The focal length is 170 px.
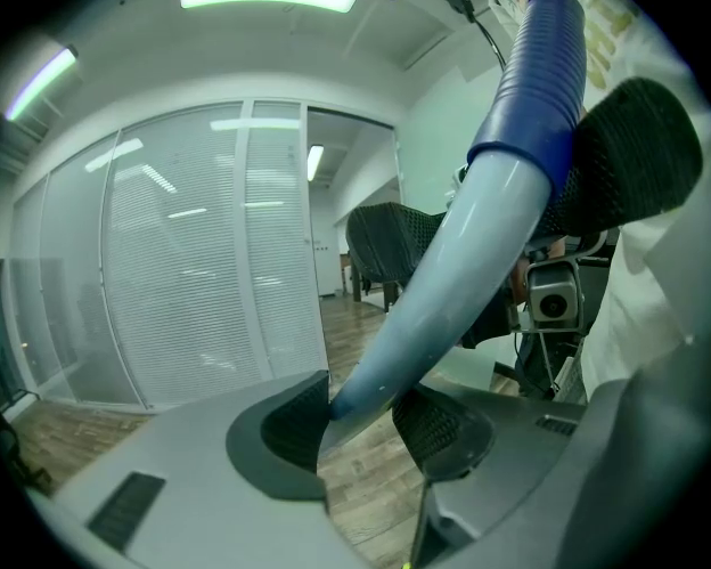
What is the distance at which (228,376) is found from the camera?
3.378 ft

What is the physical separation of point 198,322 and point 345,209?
3.910m

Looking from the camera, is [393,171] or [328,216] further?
[328,216]

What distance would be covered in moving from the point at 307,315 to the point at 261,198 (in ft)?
2.960

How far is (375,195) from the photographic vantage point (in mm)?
3068

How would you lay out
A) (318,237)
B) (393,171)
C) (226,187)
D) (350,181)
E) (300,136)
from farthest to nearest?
1. (318,237)
2. (350,181)
3. (393,171)
4. (300,136)
5. (226,187)

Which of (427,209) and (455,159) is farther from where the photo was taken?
(427,209)

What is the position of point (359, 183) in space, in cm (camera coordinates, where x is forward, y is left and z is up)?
(325.6, -7.7, 208.8)

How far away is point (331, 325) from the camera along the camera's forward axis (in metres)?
2.865

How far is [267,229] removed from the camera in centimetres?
109.4

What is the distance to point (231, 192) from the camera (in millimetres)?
959

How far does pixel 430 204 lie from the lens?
4.184ft

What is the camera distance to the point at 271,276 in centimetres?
113.5

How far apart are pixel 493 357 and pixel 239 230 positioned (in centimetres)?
188.3

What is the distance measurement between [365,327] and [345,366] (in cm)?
102.6

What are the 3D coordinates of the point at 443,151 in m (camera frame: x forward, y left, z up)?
(1.011, -0.649, 0.995)

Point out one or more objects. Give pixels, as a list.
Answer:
- grey handle (444, 281)

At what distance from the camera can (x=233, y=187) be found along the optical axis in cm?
95.6
